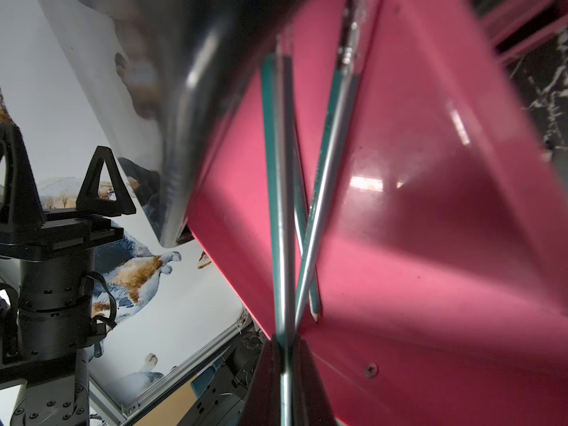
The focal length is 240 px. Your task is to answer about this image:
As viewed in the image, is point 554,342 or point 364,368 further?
point 364,368

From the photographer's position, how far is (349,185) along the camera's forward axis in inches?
3.48

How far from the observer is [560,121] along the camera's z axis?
129 millimetres

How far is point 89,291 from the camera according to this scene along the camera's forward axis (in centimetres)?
25.7

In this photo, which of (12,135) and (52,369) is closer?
(12,135)

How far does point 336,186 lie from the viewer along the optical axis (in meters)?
0.093

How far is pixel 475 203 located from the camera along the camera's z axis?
2.42 inches

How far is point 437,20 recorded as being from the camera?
4.7 centimetres

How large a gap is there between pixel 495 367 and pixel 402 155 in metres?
0.080

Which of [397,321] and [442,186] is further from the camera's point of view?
[397,321]

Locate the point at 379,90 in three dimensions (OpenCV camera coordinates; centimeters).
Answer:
(2.5, -3.0, 6.3)

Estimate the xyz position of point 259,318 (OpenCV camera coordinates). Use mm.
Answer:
(-18, 71, 172)

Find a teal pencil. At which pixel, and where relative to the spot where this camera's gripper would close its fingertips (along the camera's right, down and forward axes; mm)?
(330, 148), offset (13, -72, -17)

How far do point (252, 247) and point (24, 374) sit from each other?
259mm

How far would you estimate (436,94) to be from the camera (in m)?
0.054

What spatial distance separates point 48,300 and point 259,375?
26.8 centimetres

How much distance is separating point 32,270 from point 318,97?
0.944 feet

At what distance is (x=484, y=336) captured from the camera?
82 mm
